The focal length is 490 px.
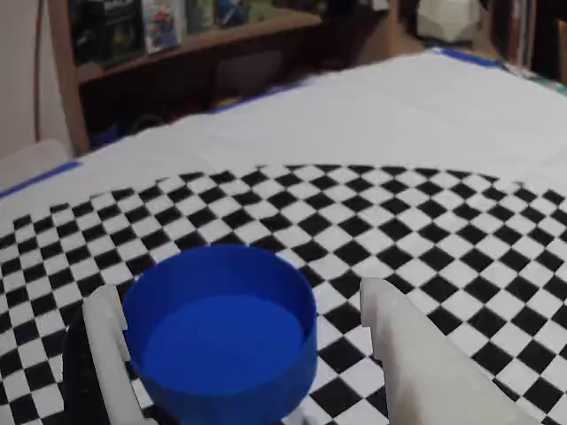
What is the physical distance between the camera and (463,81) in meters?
0.59

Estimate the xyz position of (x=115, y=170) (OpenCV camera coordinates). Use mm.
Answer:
(-189, -36, 417)

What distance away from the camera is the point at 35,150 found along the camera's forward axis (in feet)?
3.13

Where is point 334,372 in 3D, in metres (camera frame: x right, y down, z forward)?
(0.008, 0.085, 0.242)

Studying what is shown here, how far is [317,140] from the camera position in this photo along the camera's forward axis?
449 millimetres

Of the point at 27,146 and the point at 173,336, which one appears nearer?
the point at 173,336

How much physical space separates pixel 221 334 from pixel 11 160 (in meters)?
0.97

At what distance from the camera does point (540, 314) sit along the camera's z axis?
0.871ft

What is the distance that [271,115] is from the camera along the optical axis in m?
0.50

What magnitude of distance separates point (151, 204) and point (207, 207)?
5.0cm

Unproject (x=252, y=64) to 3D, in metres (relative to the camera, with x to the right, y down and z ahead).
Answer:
(-0.170, -0.373, 1.198)

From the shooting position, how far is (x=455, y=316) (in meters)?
0.27

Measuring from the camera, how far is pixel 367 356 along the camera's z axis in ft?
0.82

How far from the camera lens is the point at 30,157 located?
930mm

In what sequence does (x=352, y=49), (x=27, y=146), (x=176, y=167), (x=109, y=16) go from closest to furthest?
(x=176, y=167)
(x=109, y=16)
(x=27, y=146)
(x=352, y=49)

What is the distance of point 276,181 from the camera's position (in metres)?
0.39

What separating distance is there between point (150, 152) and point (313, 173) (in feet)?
0.54

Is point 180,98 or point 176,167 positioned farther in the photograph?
point 180,98

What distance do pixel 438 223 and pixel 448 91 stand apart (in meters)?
0.27

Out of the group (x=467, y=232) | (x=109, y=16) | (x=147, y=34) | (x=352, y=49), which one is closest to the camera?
(x=467, y=232)

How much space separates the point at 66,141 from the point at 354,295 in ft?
3.35

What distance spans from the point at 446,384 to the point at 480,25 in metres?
1.41

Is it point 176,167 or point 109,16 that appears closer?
point 176,167
